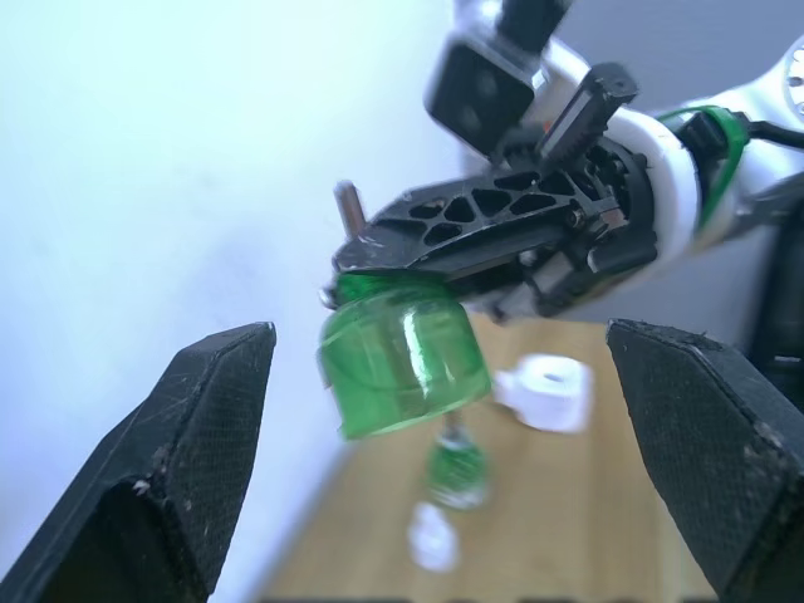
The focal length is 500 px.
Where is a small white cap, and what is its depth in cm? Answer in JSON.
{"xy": [431, 538], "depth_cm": 35.2}
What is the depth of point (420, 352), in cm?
11.0
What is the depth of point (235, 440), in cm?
7.8
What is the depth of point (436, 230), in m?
0.12
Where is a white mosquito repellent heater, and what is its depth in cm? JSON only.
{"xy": [547, 391], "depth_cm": 42.6}
